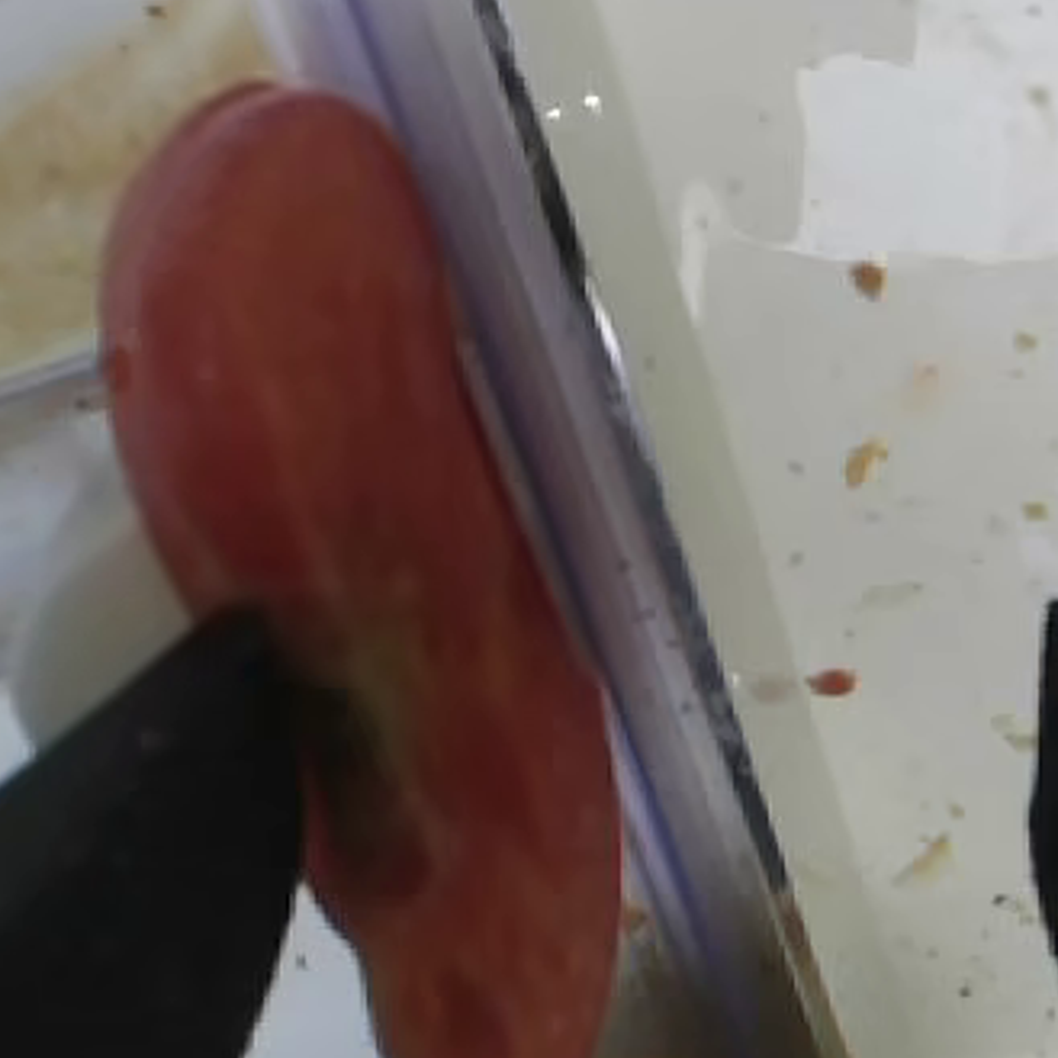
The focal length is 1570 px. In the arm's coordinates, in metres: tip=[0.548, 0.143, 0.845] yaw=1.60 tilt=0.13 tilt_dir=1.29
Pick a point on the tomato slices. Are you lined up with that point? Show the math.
Tomato slices: at (381, 725)
Spot straight below the gripper: (596, 391)
Error right in the picture ~ -0.023 m
Error up in the picture ~ 0.000 m
Picture right, in the arm's axes = (cos(yaw), sin(yaw)) = (cos(1.60), sin(1.60)) = (-0.029, 1.000)
Picture up, in the arm's axes = (-sin(yaw), cos(yaw)) = (-1.000, -0.029)
Move = error right * picture right + error up * picture up = -0.023 * (-0.029, 1.000) + 0.000 * (-1.000, -0.029) = (0.001, -0.023) m
New position = tip + move = (0.548, 0.143) + (0.001, -0.023) = (0.549, 0.120) m
Length of the move = sqrt(0.001**2 + (-0.023)**2) = 0.023 m
Lined up (within 0.02 m)? 0.023 >= 0.02, so no
